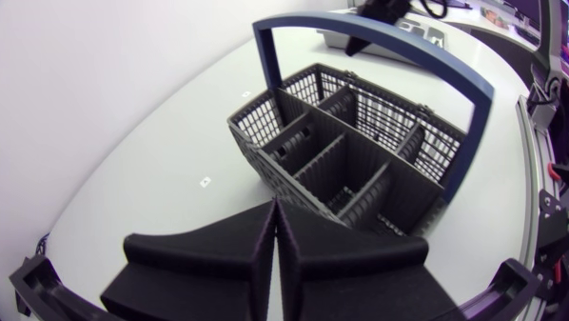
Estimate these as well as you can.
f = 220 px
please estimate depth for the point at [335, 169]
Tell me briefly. The point at [335, 169] is at a depth of 22.8cm.
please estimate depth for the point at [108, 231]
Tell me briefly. The point at [108, 231] is at a depth of 31.1cm.
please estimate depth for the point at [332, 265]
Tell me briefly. The point at [332, 265] is at a depth of 3.8cm.
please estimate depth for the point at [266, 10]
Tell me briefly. The point at [266, 10] is at a depth of 71.9cm.
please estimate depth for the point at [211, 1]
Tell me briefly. The point at [211, 1] is at a depth of 53.6cm.
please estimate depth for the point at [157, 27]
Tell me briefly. The point at [157, 27] is at a depth of 45.0cm.
